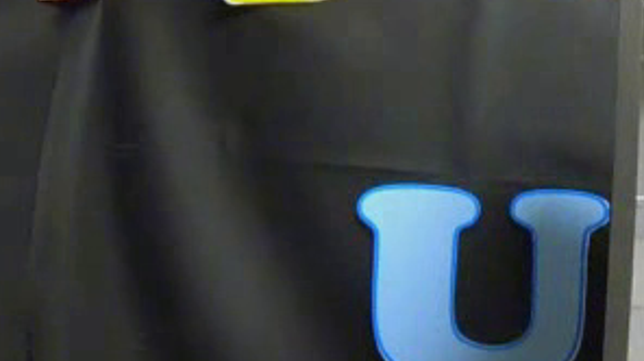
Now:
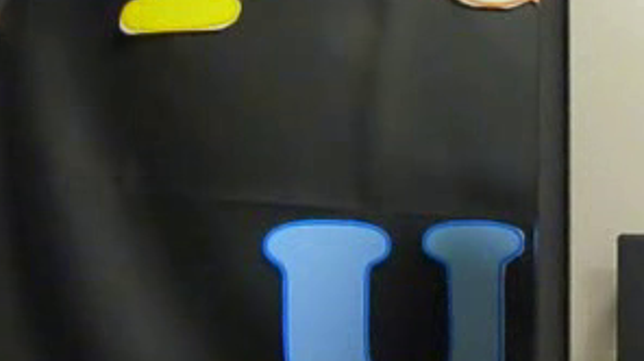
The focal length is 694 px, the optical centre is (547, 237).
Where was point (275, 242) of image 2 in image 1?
[368, 205]
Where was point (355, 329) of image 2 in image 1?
[442, 291]
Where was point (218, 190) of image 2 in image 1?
[318, 154]
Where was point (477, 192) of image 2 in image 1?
[564, 161]
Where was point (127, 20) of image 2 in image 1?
out of view
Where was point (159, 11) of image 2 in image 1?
out of view
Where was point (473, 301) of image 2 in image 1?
[556, 267]
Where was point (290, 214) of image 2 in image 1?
[385, 178]
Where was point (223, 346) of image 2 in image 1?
[314, 304]
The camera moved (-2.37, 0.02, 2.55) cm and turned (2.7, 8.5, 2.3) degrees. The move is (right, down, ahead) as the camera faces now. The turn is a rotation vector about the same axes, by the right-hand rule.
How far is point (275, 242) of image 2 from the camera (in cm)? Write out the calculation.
Match in image 1: (368, 205)
Lens distortion: too large to triangulate
Estimated depth ~ 82.7 cm
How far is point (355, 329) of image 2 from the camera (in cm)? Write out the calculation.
Match in image 1: (442, 291)
Lens distortion: too large to triangulate
Estimated depth ~ 83.9 cm
